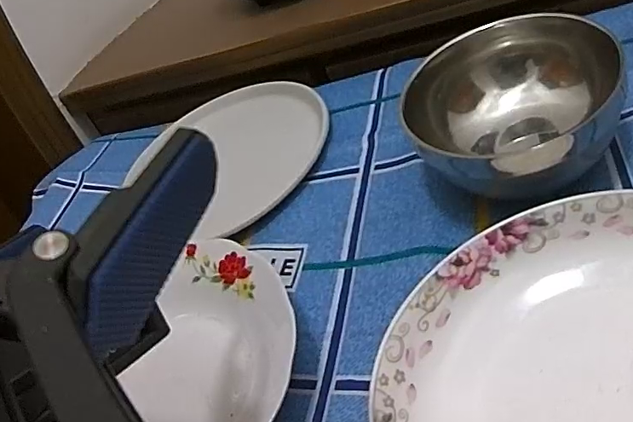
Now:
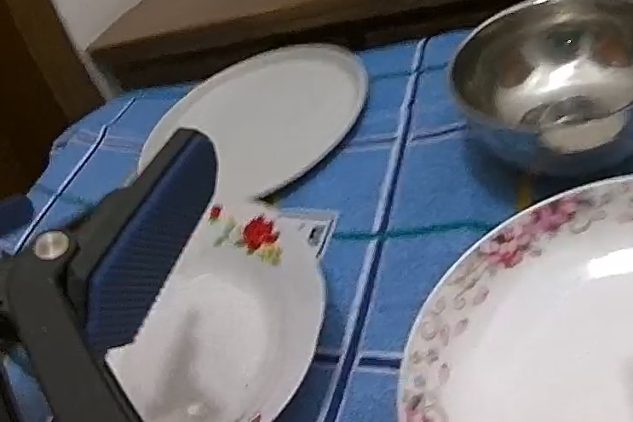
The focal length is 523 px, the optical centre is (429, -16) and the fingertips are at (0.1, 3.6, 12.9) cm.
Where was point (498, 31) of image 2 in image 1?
[448, 60]
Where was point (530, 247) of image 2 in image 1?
[487, 269]
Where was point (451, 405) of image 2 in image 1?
out of view
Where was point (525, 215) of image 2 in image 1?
[480, 238]
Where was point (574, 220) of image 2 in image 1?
[528, 240]
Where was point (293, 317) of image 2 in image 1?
[269, 347]
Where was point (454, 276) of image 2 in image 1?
[416, 300]
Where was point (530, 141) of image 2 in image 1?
[482, 167]
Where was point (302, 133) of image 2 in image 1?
[269, 169]
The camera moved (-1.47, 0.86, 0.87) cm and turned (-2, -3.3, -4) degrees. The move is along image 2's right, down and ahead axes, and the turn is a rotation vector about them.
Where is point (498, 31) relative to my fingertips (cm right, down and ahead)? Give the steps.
In image 1: (448, 60)
Lens distortion: small
Without the rotation = (448, 60) rotated by (2, 3.3, 4) degrees = (473, 44)
Disparity in x = 473 − 498 = -25 px
Pixels from centre = 473 − 429 = 44 px
Depth = (focal length × move right − pixels from centre × move ahead) ÷ disparity = (523 × (-1.47) − 44 × 0.87) ÷ (-25) = (-768.81 − 38.28) ÷ (-25) = -807.09 ÷ (-25) = 32.3 cm
Right of the camera = (x − centre x) × depth ÷ focal length = (498 − 429) × 32.3 ÷ 523 = 4.3 cm
Down from the camera = (y − centre y) × depth ÷ focal length = (31 − (-16)) × 32.3 ÷ 523 = 2.9 cm
Offset = (right, down, depth) − fingertips = (4.3, 2.9, 32.3) − (0.1, 3.6, 12.9) = (4.2, -0.7, 19.4) cm
Would closing now pinch that exact spot? no
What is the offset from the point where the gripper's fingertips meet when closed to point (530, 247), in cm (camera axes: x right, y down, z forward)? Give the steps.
In image 1: (487, 269)
Lens distortion: too large to triangulate
Depth by eye ≈ 20.8 cm
Right of the camera ≈ 4.5 cm
Down from the camera ≈ 11.7 cm
Offset = (right, down, depth) − fingertips = (4.5, 11.7, 20.8) − (0.1, 3.6, 12.9) = (4.4, 8.1, 7.9) cm
Would closing now pinch that exact spot? no
